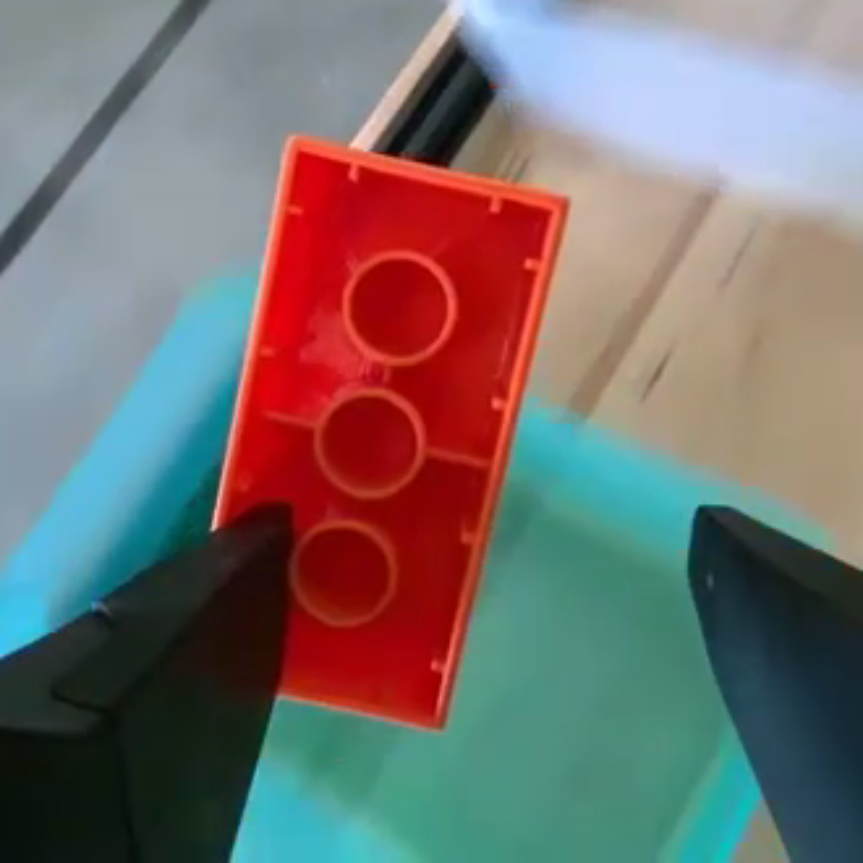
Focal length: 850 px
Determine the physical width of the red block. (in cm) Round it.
I'd estimate 3 cm.

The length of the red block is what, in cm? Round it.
Probably 7 cm.

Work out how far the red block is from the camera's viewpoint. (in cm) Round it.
The camera is 11 cm from the red block.

